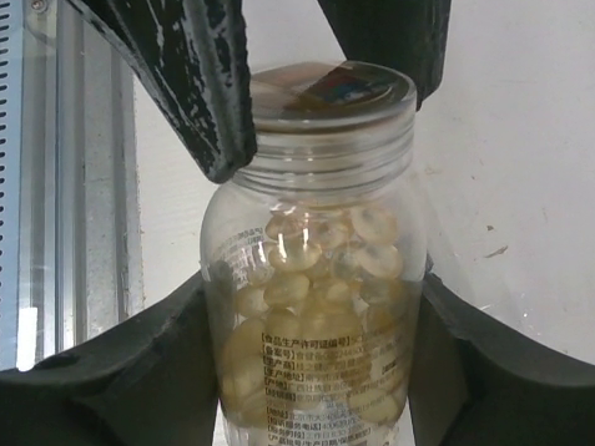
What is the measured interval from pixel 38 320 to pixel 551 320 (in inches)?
13.09

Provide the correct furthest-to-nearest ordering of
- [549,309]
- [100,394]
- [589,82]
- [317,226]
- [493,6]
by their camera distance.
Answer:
[493,6]
[589,82]
[549,309]
[317,226]
[100,394]

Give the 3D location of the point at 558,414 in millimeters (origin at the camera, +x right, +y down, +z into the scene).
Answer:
(27, 20, 49)

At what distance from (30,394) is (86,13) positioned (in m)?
0.06

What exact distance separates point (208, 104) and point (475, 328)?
0.06 m

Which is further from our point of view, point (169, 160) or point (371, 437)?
point (169, 160)

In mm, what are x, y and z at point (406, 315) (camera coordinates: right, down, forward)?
(24, 20, 106)

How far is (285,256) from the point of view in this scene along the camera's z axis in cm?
9.3

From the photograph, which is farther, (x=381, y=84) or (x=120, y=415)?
(x=381, y=84)

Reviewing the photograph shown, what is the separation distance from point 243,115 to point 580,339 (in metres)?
0.29

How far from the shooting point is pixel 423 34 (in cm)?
9.2

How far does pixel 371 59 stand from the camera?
0.10 m

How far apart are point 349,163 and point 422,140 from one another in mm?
257

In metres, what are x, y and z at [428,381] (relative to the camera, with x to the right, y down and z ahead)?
(0.029, 0.035, 0.106)

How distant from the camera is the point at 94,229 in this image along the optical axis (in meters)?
0.34

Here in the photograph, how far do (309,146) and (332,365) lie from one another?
0.05m

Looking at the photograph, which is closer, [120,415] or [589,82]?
[120,415]

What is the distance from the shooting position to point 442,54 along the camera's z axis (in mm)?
97

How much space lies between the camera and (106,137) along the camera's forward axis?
360 millimetres

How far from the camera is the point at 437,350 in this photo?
9.8 centimetres

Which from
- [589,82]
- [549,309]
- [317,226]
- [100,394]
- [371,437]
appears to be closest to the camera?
[100,394]

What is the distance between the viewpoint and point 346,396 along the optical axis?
4.11 inches

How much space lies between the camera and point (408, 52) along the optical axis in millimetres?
95
